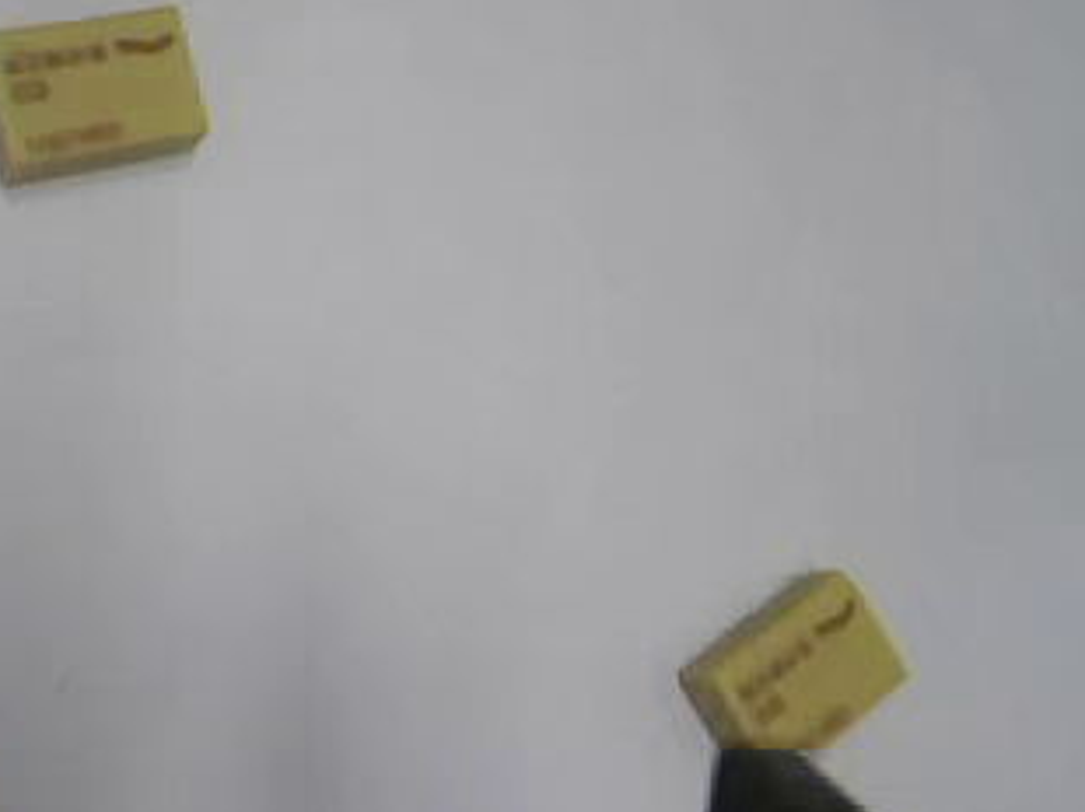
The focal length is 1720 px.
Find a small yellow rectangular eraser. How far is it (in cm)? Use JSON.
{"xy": [89, 92], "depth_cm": 25.2}
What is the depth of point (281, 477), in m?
0.265
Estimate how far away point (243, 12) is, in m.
0.276
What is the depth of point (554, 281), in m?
0.287
